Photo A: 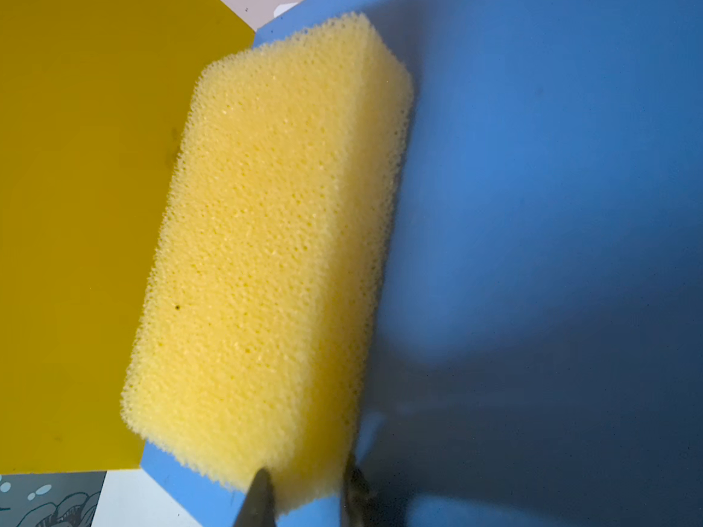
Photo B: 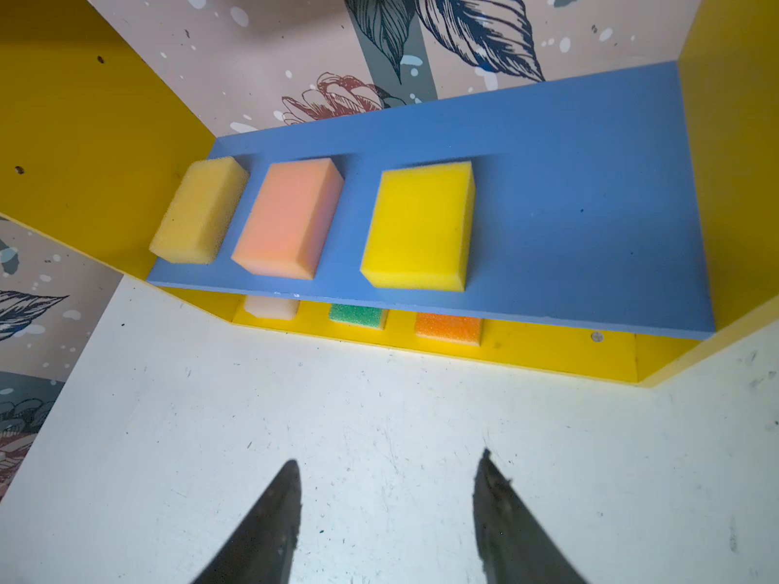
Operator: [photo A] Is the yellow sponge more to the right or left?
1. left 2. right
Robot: 1. left
